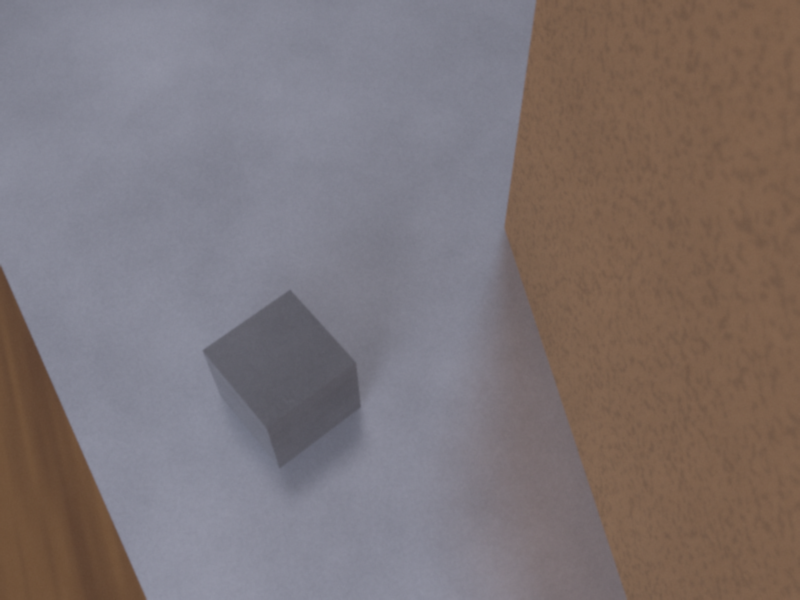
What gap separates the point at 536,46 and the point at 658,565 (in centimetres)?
10.6

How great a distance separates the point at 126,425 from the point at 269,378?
4.5cm

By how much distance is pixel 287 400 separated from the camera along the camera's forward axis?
219 mm

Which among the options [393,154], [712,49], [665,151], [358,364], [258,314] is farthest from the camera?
[393,154]

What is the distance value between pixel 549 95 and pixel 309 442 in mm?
97

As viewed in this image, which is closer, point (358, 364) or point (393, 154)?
point (358, 364)

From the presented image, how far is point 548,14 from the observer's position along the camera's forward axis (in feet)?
0.638

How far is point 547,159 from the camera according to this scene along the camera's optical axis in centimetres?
21.5

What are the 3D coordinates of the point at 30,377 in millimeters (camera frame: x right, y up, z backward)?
(-92, -19, -251)

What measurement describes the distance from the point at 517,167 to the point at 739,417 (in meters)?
0.113

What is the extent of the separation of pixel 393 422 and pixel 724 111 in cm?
13.3

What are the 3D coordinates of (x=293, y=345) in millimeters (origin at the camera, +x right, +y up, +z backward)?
(-24, -10, -226)

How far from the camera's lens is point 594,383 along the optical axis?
21.3cm

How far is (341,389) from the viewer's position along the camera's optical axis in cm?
22.9

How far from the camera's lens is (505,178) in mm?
279

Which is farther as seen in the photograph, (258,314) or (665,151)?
(258,314)

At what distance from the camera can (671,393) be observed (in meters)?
0.168

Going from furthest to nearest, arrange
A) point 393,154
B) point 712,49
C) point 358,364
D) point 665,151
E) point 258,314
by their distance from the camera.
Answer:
point 393,154 > point 358,364 > point 258,314 > point 665,151 > point 712,49

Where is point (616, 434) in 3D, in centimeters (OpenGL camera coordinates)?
(4.4, -2.7, -20.5)

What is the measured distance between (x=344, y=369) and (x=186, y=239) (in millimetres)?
72

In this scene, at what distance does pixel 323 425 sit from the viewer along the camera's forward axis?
237mm

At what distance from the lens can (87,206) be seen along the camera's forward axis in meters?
0.276

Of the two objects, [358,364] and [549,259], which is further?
[358,364]
